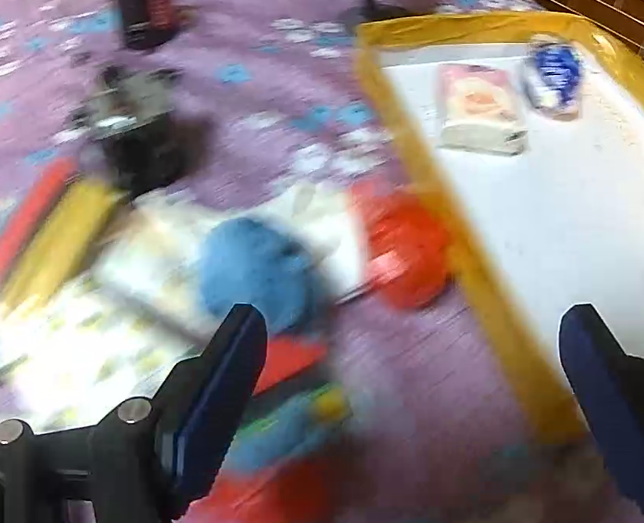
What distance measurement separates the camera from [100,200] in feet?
0.674

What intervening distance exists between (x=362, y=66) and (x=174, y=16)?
18.1 centimetres

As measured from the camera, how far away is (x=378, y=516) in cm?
18.3

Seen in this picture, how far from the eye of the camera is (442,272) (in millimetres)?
232

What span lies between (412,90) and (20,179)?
29.7 cm

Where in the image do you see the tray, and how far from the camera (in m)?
[581, 203], 0.278 m

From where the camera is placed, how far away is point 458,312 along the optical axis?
0.788ft

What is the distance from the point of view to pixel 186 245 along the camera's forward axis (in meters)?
0.224

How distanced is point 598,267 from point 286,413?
196 millimetres

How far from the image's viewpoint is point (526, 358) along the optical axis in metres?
0.192

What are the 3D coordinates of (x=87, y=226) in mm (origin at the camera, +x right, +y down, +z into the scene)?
(-107, -12, 200)

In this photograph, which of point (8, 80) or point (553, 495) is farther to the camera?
point (8, 80)

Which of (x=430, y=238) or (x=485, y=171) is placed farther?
(x=485, y=171)

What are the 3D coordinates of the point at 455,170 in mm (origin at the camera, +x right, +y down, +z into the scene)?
(85, -57, 295)

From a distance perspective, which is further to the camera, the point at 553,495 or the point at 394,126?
the point at 394,126

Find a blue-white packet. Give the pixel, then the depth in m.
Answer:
(552, 78), 0.316 m

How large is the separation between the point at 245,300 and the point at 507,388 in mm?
129

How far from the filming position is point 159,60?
355mm

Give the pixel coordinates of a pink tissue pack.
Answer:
[483, 109]

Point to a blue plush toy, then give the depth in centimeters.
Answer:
(252, 266), 18.6 centimeters

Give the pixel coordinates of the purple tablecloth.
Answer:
(24,46)

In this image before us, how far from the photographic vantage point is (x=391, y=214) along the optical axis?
235 millimetres
